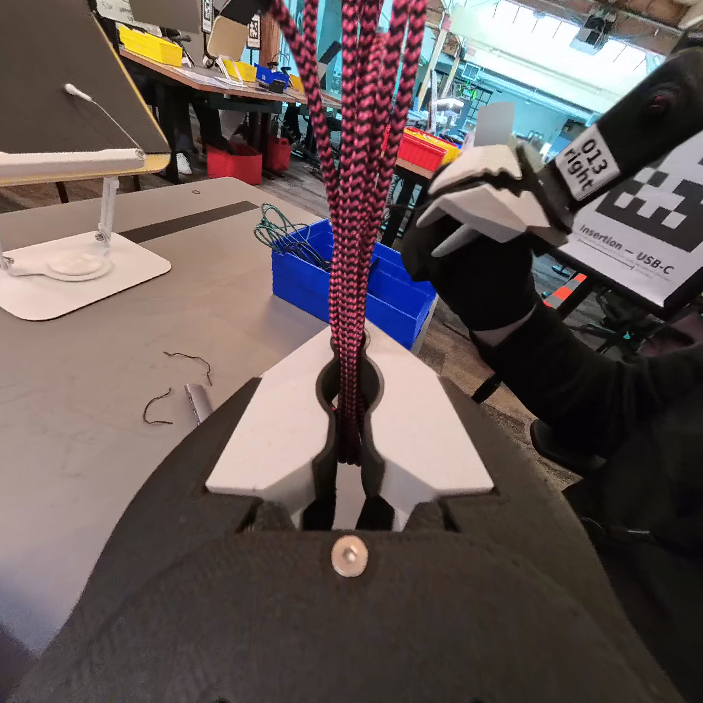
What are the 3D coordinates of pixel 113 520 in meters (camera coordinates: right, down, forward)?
(-0.216, 0.153, 0.267)

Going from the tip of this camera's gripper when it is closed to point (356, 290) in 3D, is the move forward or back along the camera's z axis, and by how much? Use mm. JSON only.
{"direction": "back", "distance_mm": 58}

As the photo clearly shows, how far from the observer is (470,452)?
71mm

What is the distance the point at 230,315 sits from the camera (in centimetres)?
49.8

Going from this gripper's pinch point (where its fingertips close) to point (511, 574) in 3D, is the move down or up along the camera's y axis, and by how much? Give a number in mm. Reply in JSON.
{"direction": "down", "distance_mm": 51}

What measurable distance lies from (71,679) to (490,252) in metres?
0.27

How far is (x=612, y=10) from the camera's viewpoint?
14.342 ft

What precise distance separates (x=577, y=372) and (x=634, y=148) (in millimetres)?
226

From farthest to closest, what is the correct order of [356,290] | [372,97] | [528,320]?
[528,320] > [356,290] > [372,97]

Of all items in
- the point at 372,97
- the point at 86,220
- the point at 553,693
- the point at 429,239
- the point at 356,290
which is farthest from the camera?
the point at 86,220

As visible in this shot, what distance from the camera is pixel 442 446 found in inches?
2.85

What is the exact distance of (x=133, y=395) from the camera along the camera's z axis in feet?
1.16

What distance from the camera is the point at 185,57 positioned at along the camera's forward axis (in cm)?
215.0

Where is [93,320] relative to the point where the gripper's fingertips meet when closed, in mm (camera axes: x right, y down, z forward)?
(-360, -27, 260)

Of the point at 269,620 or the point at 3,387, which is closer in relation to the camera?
the point at 269,620

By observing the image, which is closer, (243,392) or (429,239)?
(243,392)

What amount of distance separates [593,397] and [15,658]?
1.806 ft

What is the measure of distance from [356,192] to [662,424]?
15.50 inches

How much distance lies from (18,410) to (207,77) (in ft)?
8.99

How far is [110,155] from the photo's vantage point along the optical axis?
386 mm

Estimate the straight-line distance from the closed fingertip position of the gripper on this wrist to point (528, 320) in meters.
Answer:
0.24

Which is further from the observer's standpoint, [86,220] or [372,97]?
[86,220]

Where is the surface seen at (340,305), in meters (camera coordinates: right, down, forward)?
(-0.004, -0.015, 0.098)

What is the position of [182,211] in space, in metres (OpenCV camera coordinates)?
(-0.401, -0.332, 0.698)

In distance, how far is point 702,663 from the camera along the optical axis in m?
0.19

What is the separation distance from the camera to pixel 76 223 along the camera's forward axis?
550 mm

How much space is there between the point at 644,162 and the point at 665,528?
0.920ft
